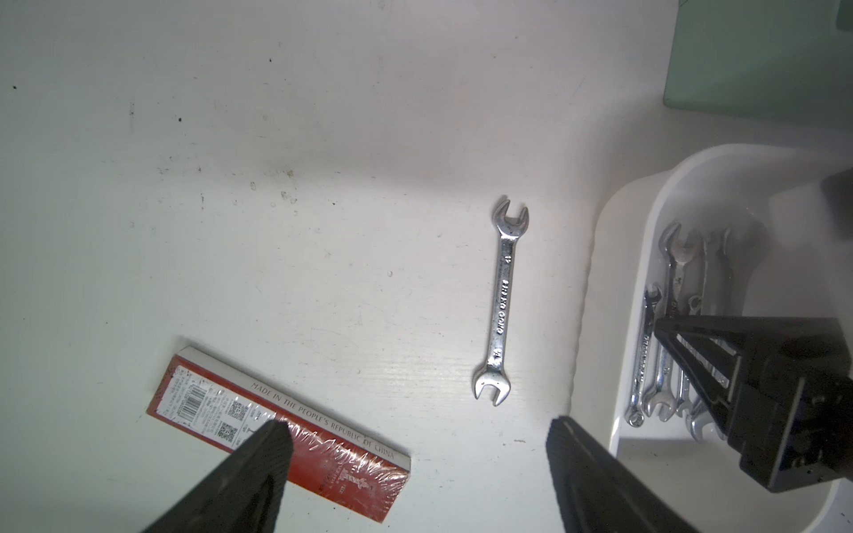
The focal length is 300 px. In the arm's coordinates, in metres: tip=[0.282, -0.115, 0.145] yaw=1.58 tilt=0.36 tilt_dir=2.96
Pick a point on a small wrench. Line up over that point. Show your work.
Small wrench: pixel (679, 252)
Spot straight below the gripper: (410, 311)
Error right in the image ~ 0.213 m
Error up in the image ~ 0.042 m
Image right, in the arm's axes = (cos(yaw), sin(yaw)) = (cos(1.58), sin(1.58)) = (-0.009, 1.000)
Image up, in the arm's axes = (-sin(yaw), cos(yaw)) = (-1.000, -0.009)
Move = error right * image right + error up * image up = 0.213 * (-0.009, 1.000) + 0.042 * (-1.000, -0.009) = (-0.044, 0.213) m
New position = tip + move = (0.282, -0.115) + (-0.044, 0.213) = (0.238, 0.098) m
Distance to move = sqrt((-0.044)**2 + 0.213**2) = 0.217 m
Lined up before moving (within 0.02 m)? 0.217 >= 0.02, so no
